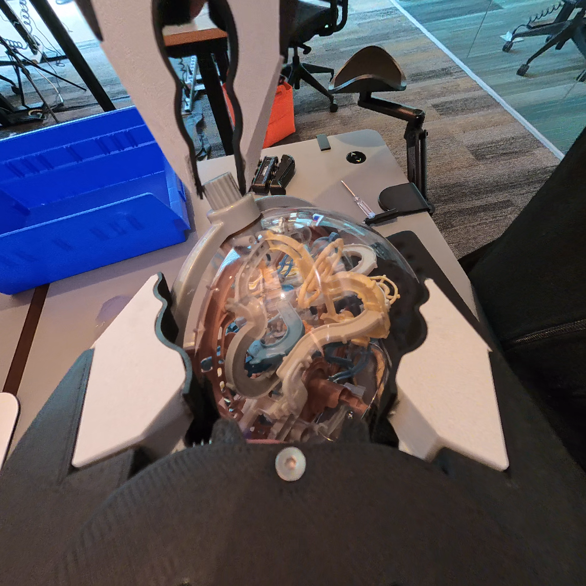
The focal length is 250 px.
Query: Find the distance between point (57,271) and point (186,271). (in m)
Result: 0.36 m
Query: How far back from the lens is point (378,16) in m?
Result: 2.56 m
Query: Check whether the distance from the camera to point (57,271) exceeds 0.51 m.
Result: Nope
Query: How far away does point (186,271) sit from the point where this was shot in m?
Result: 0.13 m
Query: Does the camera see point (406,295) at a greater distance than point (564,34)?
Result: Nope
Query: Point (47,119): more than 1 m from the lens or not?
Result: Yep
